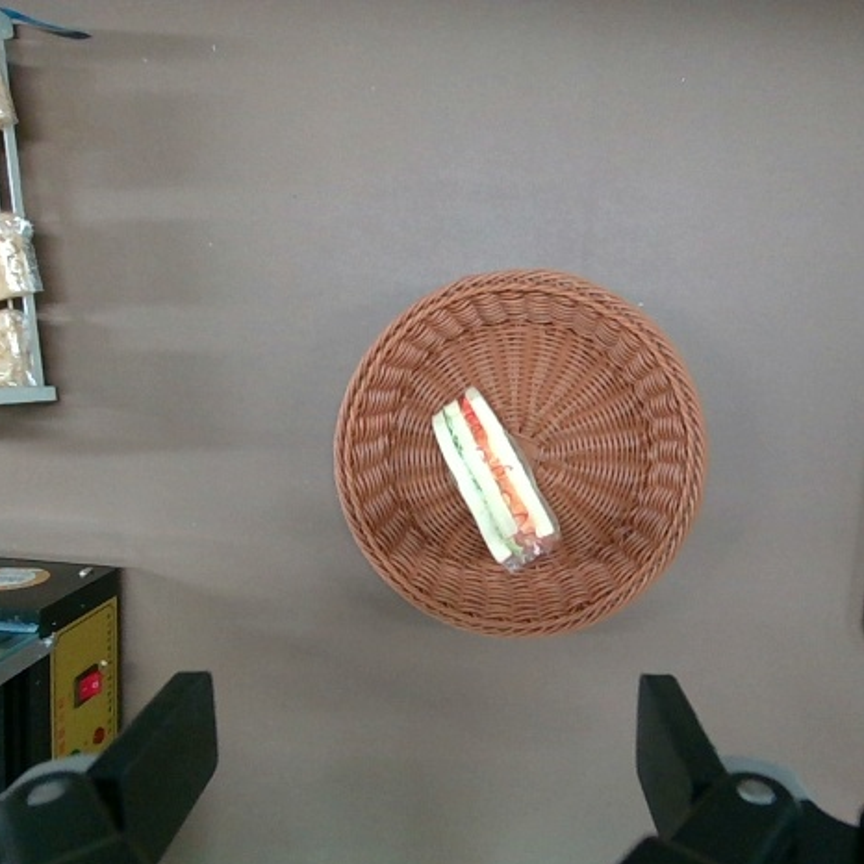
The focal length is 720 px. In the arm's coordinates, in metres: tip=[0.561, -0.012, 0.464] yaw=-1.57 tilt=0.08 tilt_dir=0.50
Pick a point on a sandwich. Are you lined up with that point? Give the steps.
Sandwich: at (495, 479)
Where the gripper would land: (484, 476)
Offset right in the image ≈ 0.008 m
Offset up in the image ≈ -0.002 m
Image right, in the arm's axes = (cos(yaw), sin(yaw)) = (cos(-1.57), sin(-1.57)) = (0.001, -1.000)
Image up, in the arm's axes = (-sin(yaw), cos(yaw)) = (1.000, 0.001)
Move = offset right × image right + offset up × image up = 0.008 × (0.001, -1.000) + (-0.002) × (1.000, 0.001) = (-0.002, -0.008) m
Goal = tip + move = (0.561, -0.012) + (-0.002, -0.008) = (0.559, -0.020) m
Length of the move = √((-0.002)² + (-0.008)²) = 0.008 m
Lined up (within 0.02 m)? 0.008 < 0.02, so yes
